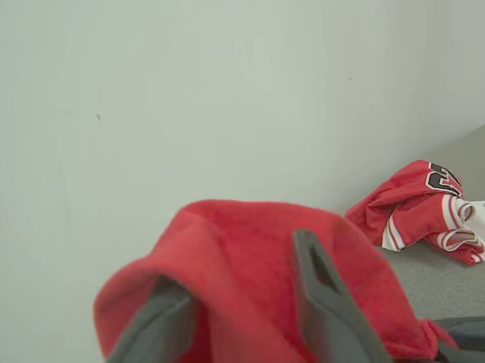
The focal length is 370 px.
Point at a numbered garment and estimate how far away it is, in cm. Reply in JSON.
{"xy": [415, 210], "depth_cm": 48.0}
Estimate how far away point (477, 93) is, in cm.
122.7
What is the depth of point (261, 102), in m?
0.69
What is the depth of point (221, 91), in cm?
63.0
